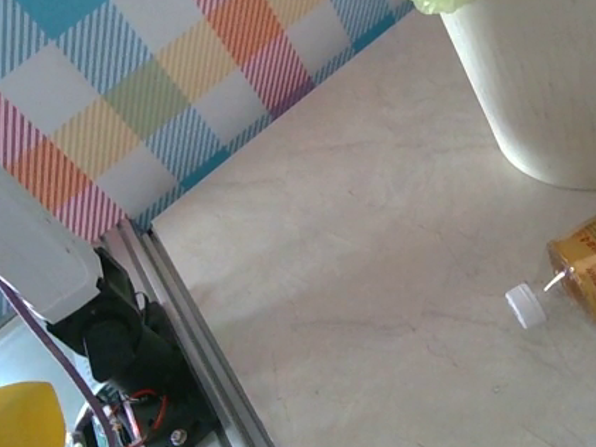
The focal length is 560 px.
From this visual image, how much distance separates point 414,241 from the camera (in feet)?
1.754

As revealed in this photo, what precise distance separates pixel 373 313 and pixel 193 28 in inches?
18.63

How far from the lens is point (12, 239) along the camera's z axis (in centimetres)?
42.2

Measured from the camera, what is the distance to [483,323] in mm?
444

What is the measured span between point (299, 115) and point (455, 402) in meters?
0.482

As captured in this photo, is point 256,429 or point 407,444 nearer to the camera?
point 407,444

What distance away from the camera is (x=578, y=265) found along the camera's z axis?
0.365 m

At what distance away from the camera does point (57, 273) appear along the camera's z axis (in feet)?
1.475

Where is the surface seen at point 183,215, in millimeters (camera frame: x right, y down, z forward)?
(-154, -11, 762)

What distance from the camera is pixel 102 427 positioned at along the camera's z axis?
0.551 m

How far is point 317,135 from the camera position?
731mm

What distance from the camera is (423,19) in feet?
2.598

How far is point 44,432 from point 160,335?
0.534 meters

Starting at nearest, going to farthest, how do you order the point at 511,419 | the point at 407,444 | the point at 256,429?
the point at 511,419 < the point at 407,444 < the point at 256,429

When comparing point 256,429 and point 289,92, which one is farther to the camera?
point 289,92

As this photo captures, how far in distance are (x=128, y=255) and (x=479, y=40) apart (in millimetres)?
540

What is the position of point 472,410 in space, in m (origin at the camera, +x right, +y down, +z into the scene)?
(0.128, 0.137, 0.406)

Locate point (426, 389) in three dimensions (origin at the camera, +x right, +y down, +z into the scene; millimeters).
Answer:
(101, 129, 433)

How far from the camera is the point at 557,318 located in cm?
41.6

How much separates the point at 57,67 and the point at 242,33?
249 mm

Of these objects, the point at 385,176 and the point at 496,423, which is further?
the point at 385,176

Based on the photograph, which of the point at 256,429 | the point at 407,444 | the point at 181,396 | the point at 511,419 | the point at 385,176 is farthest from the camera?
the point at 385,176

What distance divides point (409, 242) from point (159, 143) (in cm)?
42.8
